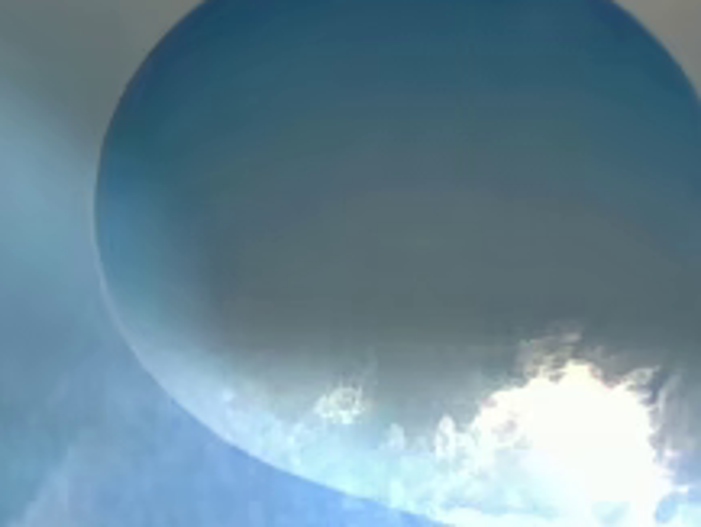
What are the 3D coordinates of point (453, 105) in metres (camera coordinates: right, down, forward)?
(0.007, -0.010, 0.068)

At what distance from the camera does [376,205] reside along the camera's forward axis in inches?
2.86

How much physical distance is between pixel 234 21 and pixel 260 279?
0.77 inches

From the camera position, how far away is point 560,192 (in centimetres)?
7.1

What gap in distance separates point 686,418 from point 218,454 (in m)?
0.037

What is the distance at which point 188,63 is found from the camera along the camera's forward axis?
0.068m

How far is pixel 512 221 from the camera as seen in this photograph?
0.073 meters

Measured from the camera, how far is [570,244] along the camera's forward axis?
0.074 metres

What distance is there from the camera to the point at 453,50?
2.61 inches

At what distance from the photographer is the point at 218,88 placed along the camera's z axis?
6.9 cm

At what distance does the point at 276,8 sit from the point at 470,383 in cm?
3.2

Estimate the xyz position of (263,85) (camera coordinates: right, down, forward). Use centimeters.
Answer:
(-0.6, -1.2, 6.8)

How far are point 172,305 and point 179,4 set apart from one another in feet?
0.076

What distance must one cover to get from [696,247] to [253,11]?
35mm

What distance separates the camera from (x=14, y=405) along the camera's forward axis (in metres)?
0.085

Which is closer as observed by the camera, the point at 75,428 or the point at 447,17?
the point at 447,17

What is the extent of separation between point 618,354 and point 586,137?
18mm

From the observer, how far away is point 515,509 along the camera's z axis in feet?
0.286

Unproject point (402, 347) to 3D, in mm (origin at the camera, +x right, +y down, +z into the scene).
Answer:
(4, 6, 79)
